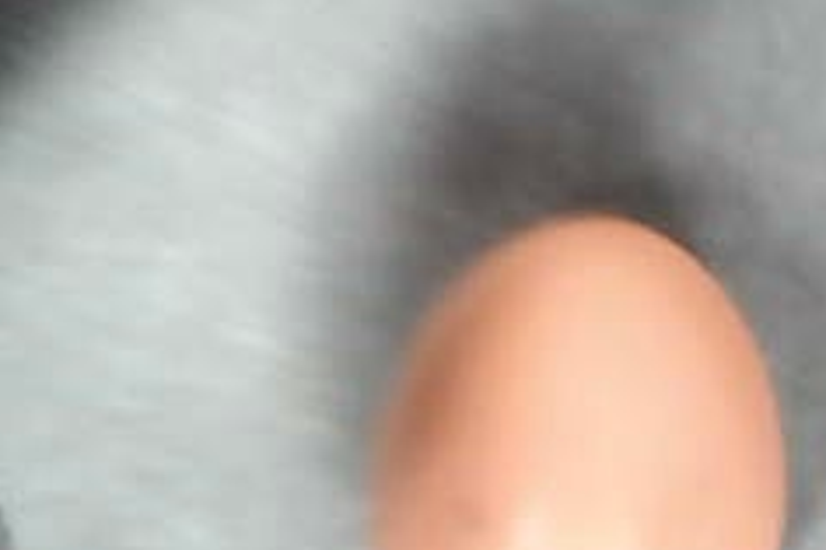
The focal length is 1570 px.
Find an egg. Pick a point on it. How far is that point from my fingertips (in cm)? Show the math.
Where the fingertips would meet: pixel (470, 509), depth ≈ 13.4 cm
Egg: pixel (582, 499), depth ≈ 15.5 cm
Forward = object depth - fingertip depth = 15.5 - 13.4 = 2.1 cm
Right of the fingertips ≈ 1.1 cm
Down from the fingertips ≈ 0.3 cm
Total distance = √(forward² + right² + down²) = √(2.1² + 1.1² + 0.3²) = 2.4 cm
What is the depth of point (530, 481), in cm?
15.6
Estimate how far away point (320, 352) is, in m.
0.194
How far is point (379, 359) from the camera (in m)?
0.193
